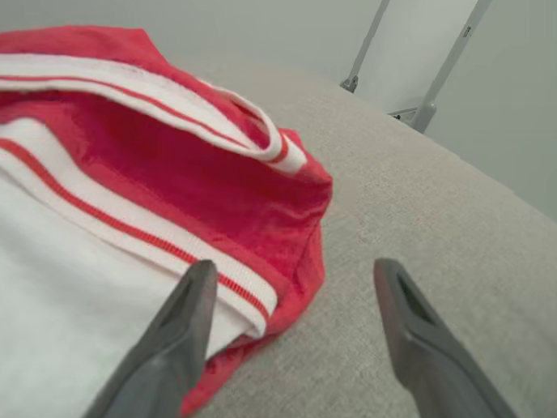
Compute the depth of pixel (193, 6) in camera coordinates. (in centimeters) 68.5 centimeters
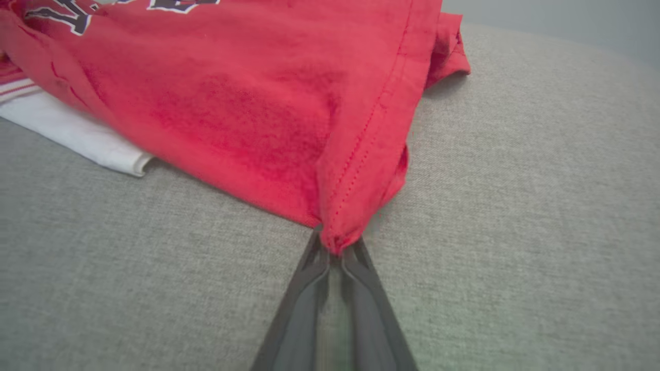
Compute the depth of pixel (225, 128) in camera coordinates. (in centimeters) 11.4 centimeters
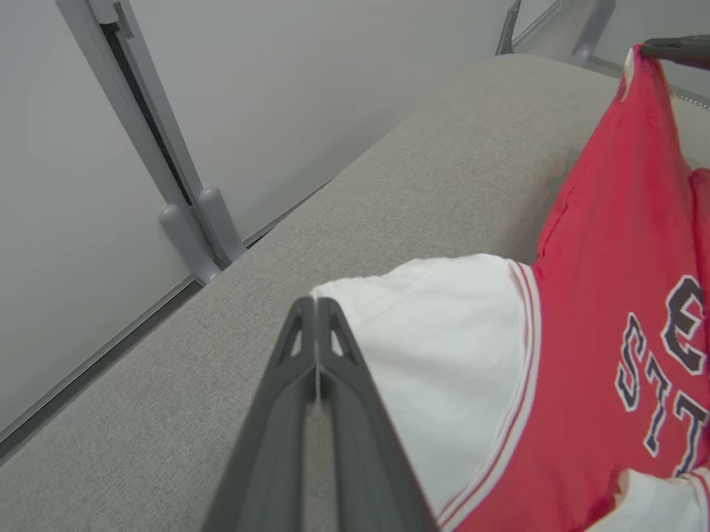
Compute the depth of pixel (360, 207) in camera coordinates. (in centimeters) 37.8 centimeters
